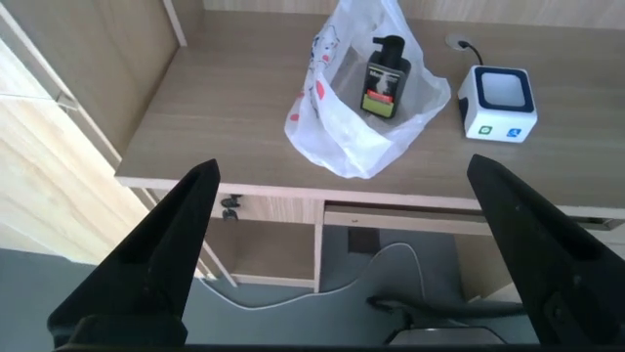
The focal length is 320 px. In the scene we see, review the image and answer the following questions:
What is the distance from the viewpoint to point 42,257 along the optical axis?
3.774 feet

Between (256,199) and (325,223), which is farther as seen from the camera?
(325,223)

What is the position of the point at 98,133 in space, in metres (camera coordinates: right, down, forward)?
(-0.319, -0.075, 0.490)

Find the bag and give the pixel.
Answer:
(336, 137)

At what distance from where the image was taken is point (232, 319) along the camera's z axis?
3.385ft

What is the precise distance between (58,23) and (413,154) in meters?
0.506

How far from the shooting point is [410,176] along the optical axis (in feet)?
1.595

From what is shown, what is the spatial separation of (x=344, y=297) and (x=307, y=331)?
158 mm

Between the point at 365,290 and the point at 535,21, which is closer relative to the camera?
the point at 535,21

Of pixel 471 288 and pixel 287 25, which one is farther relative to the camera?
pixel 471 288

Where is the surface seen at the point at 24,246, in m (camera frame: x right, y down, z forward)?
(-0.901, 0.200, 1.032)

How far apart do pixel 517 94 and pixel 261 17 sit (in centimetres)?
53.9

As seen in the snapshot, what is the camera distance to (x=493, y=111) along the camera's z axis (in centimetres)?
48.9

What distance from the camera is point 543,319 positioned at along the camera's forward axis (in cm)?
8.7

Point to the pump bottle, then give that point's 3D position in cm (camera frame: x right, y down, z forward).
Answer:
(384, 80), at (11.2, -15.5, 49.4)

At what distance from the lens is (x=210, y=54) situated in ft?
2.132

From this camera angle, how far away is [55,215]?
2.441 feet

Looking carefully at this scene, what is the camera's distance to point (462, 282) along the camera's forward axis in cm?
108.0

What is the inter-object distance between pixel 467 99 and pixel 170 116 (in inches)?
19.48
